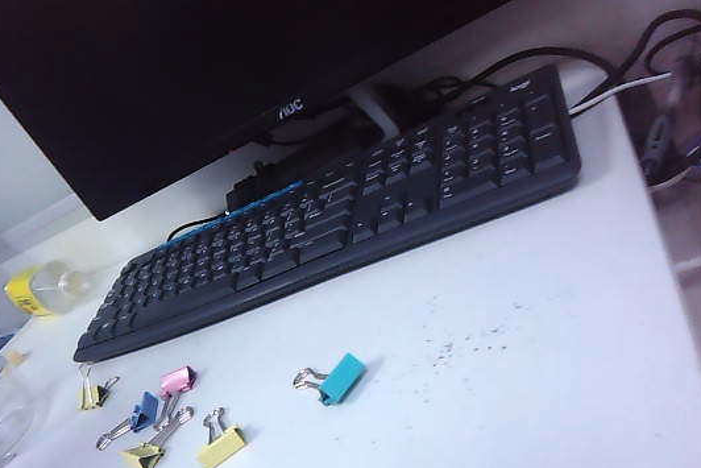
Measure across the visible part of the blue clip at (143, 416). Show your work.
Actual span ≈ 2.7 cm
Edges: (138, 432), (152, 394)
Span in pixels = √((152 − 138)² + (432 − 394)²) = 40 px
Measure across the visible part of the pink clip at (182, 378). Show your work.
Actual span ≈ 2.5 cm
Edges: (161, 387), (195, 374)
Span in pixels = √((195 − 161)² + (387 − 374)²) = 36 px
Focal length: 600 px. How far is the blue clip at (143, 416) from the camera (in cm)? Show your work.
Distance from the camera = focal length × actual span ÷ span in pixels = 600 × 2.7 ÷ 40 = 40.5 cm
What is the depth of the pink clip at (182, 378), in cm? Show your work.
Distance from the camera = focal length × actual span ÷ span in pixels = 600 × 2.5 ÷ 36 = 41.7 cm
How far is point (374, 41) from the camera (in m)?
0.447
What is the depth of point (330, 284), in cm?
41.7
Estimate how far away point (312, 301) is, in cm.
41.0
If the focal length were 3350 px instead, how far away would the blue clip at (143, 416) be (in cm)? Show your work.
Distance from the camera = focal length × actual span ÷ span in pixels = 3350 × 2.7 ÷ 40 = 226.1 cm
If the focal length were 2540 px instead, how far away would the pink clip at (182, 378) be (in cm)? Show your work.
Distance from the camera = focal length × actual span ÷ span in pixels = 2540 × 2.5 ÷ 36 = 176.4 cm
